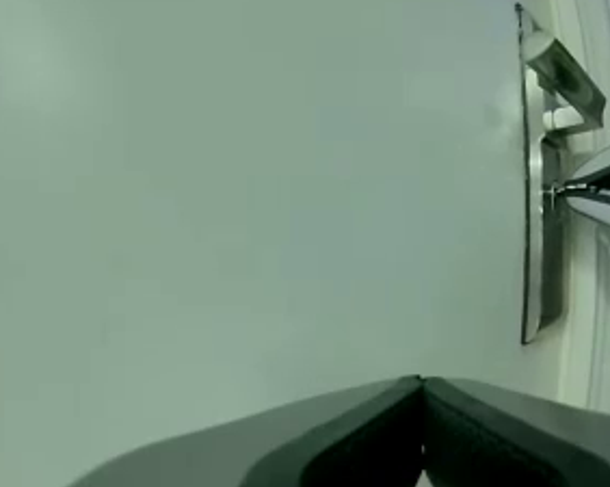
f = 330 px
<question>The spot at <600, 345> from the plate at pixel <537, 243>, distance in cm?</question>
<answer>14.7 cm</answer>
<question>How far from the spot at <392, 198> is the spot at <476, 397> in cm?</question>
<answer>12.0 cm</answer>
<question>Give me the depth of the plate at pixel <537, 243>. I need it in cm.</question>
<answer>22.2 cm</answer>
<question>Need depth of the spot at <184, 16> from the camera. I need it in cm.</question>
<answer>13.3 cm</answer>
